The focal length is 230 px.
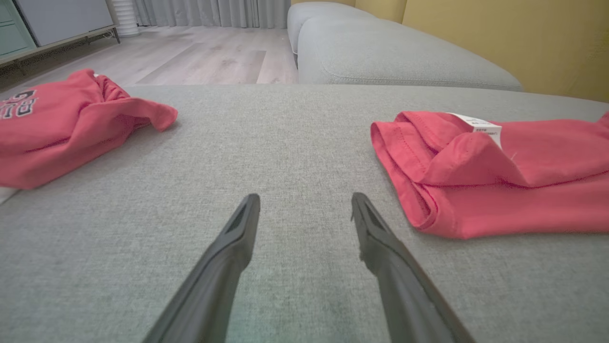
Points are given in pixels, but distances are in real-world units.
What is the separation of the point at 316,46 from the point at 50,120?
0.740 m

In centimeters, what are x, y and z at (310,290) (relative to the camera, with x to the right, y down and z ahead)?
(0.3, 5.6, 11.9)

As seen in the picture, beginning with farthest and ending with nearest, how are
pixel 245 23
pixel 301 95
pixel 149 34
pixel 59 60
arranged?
1. pixel 245 23
2. pixel 149 34
3. pixel 59 60
4. pixel 301 95

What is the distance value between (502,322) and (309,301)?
97mm

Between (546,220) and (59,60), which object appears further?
(59,60)

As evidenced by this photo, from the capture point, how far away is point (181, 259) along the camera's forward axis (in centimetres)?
12.9

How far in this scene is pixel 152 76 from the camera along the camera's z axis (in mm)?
1469

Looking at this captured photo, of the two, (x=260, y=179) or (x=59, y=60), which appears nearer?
(x=260, y=179)

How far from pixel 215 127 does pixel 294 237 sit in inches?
5.93

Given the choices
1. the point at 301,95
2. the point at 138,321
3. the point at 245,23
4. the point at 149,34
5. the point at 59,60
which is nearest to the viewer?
the point at 138,321

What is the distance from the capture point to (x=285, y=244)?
0.448 feet

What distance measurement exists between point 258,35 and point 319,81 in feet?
8.486

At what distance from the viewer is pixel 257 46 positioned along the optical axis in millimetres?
2177

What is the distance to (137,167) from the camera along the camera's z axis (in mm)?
182

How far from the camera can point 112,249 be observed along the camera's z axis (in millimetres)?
131

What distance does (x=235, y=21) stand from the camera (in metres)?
3.017

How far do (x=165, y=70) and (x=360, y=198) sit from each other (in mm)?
1933

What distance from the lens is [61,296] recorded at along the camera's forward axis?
0.112 metres

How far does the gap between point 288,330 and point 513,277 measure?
0.419ft

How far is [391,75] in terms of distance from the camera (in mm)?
542

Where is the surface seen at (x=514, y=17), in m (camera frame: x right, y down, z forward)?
(0.623, -0.492, 0.655)

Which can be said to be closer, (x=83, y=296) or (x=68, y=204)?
(x=83, y=296)

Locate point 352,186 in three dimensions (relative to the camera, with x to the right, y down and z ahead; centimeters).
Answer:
(3.5, 0.4, 17.0)
